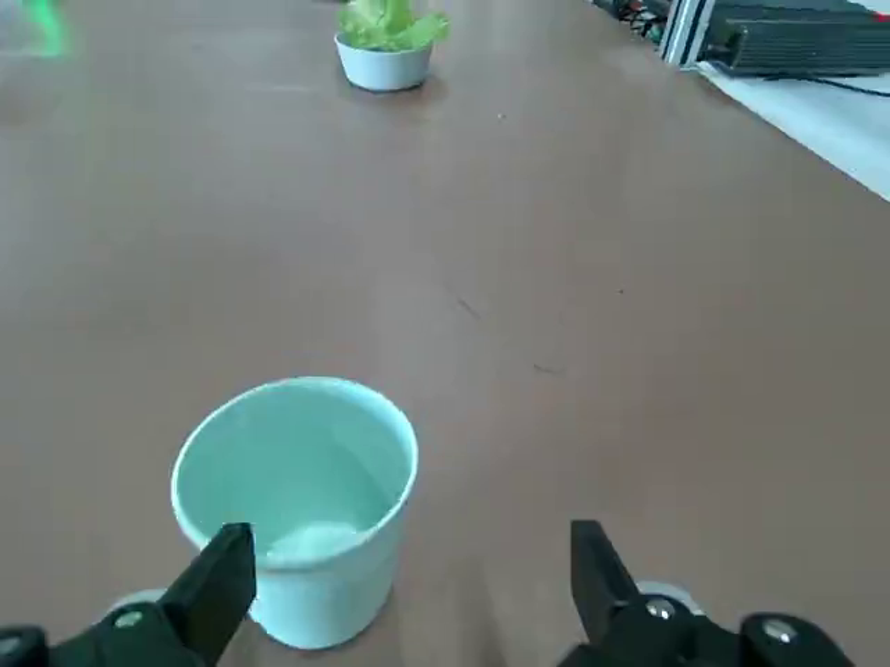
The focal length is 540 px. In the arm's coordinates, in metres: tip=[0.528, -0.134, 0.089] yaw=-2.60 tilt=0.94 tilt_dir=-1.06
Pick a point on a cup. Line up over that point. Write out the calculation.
Cup: at (308, 459)
Going straight down, the gripper lands at: (418, 631)
Error right in the picture ~ -0.046 m
Error up in the picture ~ 0.048 m
Picture right, in the arm's axes = (cos(yaw), sin(yaw)) = (cos(-2.60), sin(-2.60)) = (-0.857, -0.516)
Picture up, in the arm's axes = (-sin(yaw), cos(yaw)) = (0.516, -0.857)
Move = error right * picture right + error up * picture up = -0.046 * (-0.857, -0.516) + 0.048 * (0.516, -0.857) = (0.064, -0.017) m
Target = tip + move = (0.528, -0.134) + (0.064, -0.017) = (0.592, -0.151) m
Length of the move = sqrt(0.064**2 + (-0.017)**2) = 0.066 m
Lined up before moving (within 0.02 m)? 0.066 >= 0.02, so no
